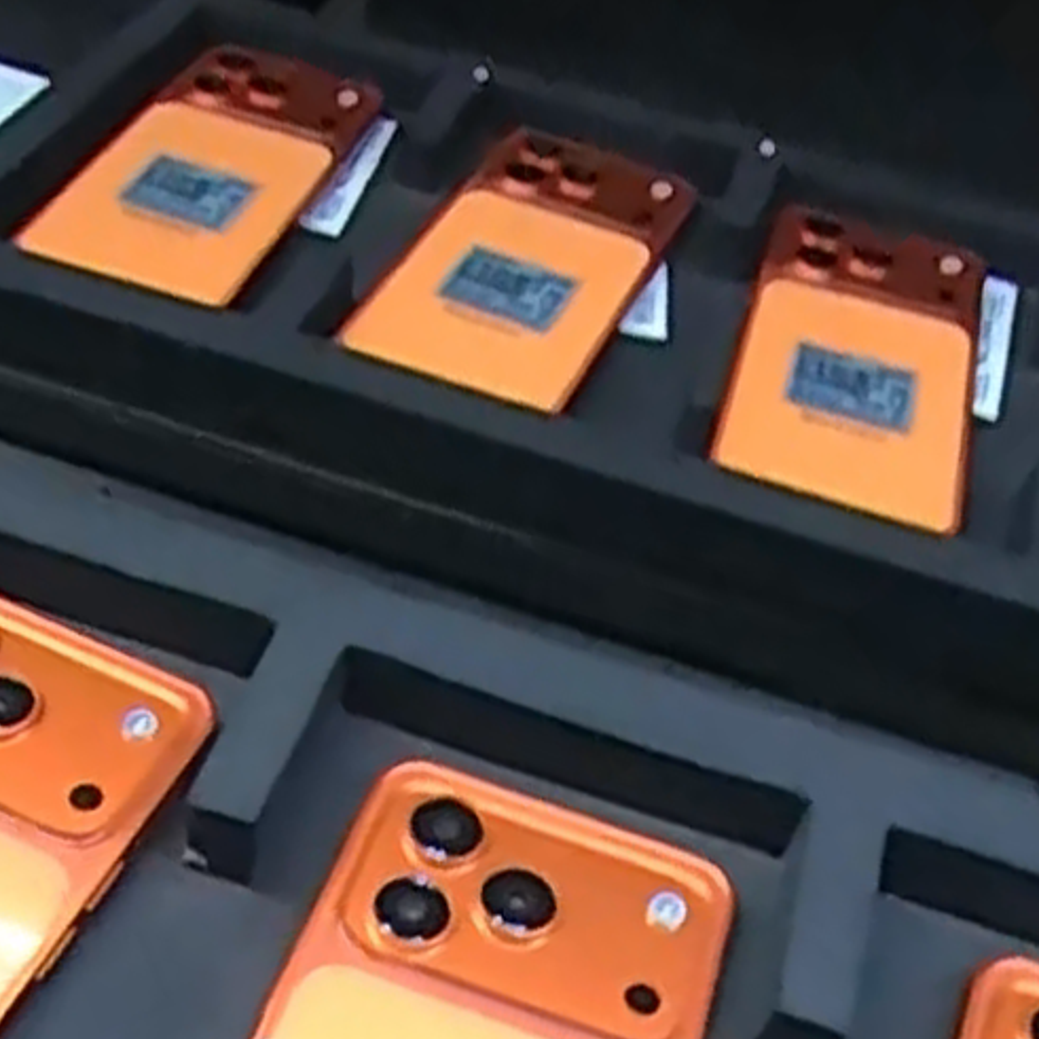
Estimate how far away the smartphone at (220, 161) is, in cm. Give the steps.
Edge pixels: (15, 243), (379, 91)
Real size across the line of sight ~ 13.7 cm
Size in pixels = sqrt((379 - 15)**2 + (243 - 91)**2) = 394 px
Focal length ~ 1530 px
Distance from the camera = focal length * real size / size in pixels = 1530 * 13.7 / 394 = 53.2 cm
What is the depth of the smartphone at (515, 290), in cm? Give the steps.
Edge pixels: (605, 150), (449, 385)
Real size across the line of sight ~ 9.5 cm
Size in pixels = sqrt((605 - 449)**2 + (385 - 150)**2) = 282 px
Distance from the camera = focal length * real size / size in pixels = 1530 * 9.5 / 282 = 51.5 cm
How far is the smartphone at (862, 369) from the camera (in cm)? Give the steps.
Edge pixels: (900, 233), (831, 503)
Real size across the line of sight ~ 9.0 cm
Size in pixels = sqrt((900 - 831)**2 + (503 - 233)**2) = 279 px
Distance from the camera = focal length * real size / size in pixels = 1530 * 9.0 / 279 = 49.4 cm
